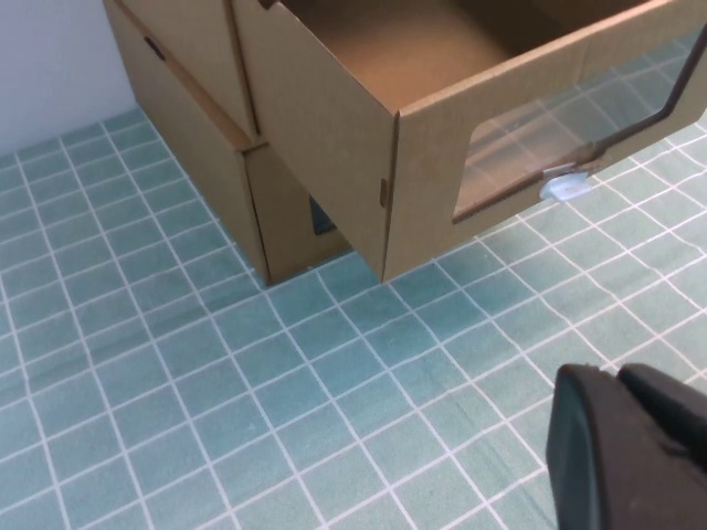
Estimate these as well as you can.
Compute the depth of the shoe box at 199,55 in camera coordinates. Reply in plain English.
The shoe box at 199,55 sits about 19 inches away.

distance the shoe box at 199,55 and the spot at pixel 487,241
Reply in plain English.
Straight line: 11 inches.

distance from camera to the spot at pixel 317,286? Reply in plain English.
Roughly 22 inches from the viewpoint.

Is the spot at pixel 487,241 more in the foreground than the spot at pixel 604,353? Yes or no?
no

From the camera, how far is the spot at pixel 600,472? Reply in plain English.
3 inches.

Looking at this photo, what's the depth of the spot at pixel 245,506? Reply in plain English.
17 inches from the camera.

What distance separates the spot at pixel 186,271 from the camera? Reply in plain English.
23 inches, roughly.

